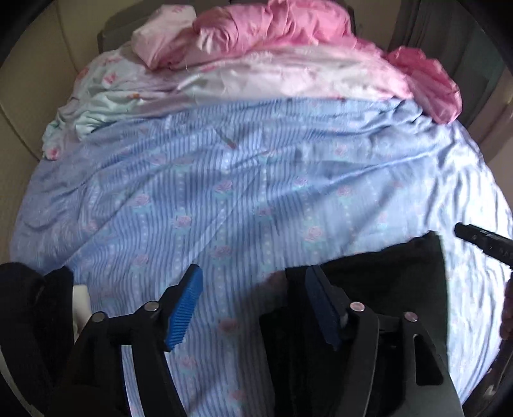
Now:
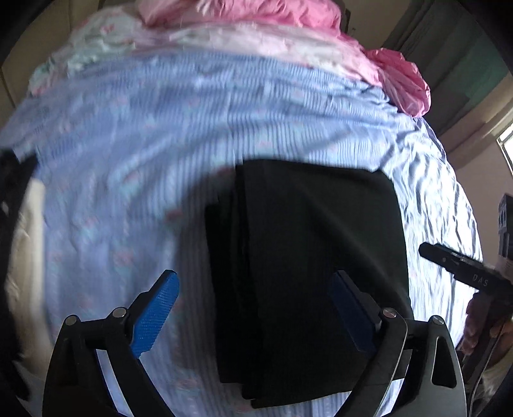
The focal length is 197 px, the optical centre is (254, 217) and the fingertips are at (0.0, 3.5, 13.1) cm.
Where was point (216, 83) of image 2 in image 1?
[246, 155]
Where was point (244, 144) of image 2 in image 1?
[291, 238]
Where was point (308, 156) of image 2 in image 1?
[358, 239]
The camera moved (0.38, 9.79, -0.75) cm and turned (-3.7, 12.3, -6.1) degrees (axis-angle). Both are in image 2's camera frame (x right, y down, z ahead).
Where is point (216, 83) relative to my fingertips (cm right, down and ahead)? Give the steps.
Same point in image 1: (246, 155)
Lens distortion: too large to triangulate
Depth by eye ≈ 22.4 cm
Right of the camera ≈ -5.2 cm
Down from the camera ≈ -18.5 cm
From the fingertips = (right, down, depth) − fingertips = (-5.2, -18.5, 22.4) − (0.0, 3.5, 13.1) = (-5.2, -22.0, 9.3) cm
Is that point where the fingertips would close? no
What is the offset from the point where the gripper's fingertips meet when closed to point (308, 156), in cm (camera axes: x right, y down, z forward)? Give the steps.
Same point in image 1: (358, 239)
Lens distortion: too large to triangulate
Depth by eye ≈ 24.1 cm
Right of the camera ≈ 7.1 cm
Down from the camera ≈ -8.0 cm
From the fingertips = (right, down, depth) − fingertips = (7.1, -8.0, 24.1) − (0.0, 3.5, 13.1) = (7.1, -11.5, 11.0) cm
Is that point where the fingertips would close? no
